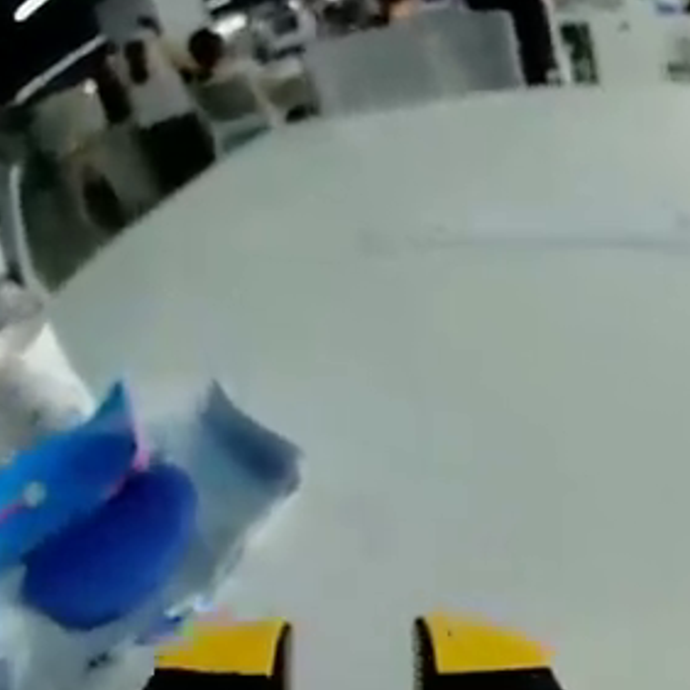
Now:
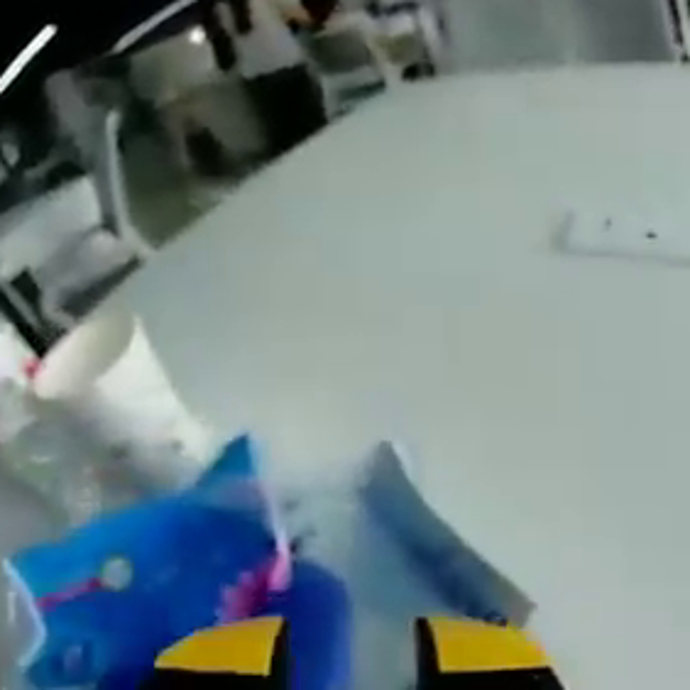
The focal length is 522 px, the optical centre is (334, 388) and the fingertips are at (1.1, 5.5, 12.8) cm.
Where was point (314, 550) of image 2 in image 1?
[171, 456]
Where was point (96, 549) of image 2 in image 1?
[19, 476]
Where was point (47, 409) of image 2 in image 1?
out of view
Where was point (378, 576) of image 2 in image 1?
[211, 467]
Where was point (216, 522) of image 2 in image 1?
[101, 445]
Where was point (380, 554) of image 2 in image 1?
[212, 453]
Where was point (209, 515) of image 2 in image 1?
[96, 440]
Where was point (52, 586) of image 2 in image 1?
out of view
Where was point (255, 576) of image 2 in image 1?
[125, 474]
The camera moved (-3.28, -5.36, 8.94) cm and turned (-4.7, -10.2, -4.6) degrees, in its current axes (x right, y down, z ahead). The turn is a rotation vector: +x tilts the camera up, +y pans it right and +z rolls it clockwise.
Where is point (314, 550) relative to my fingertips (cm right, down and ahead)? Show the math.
Same point in image 1: (171, 456)
Lens distortion: small
With the camera's turn undone = (171, 456) rotated by (4.7, 10.2, 4.6) degrees = (266, 402)
Disparity in y = 402 − 550 = -148 px
Pixels from centre = 402 − 388 = 14 px
Depth = (focal length × move down − pixels from centre × move ahead) ÷ disparity = (522 × (-5.36) − 14 × 8.94) ÷ (-148) = (-2797.92 − 125.16) ÷ (-148) = -2923.08 ÷ (-148) = 19.8 cm
Right of the camera ≈ -0.8 cm
Down from the camera ≈ 6.3 cm
From the fingertips = (right, down, depth) − fingertips = (-0.8, 6.3, 19.8) − (1.1, 5.5, 12.8) = (-1.9, 0.8, 7.0) cm
Between the fingers? no
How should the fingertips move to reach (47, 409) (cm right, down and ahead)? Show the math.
Same point in image 1: out of view, so can't triangulate
Depth ≈ 22.8 cm
Right of the camera ≈ -14.0 cm
Down from the camera ≈ 1.0 cm
From the fingertips = (right, down, depth) − fingertips = (-14.0, 1.0, 22.8) − (1.1, 5.5, 12.8) = (-15.1, -4.5, 10.0) cm
Between the fingers? no
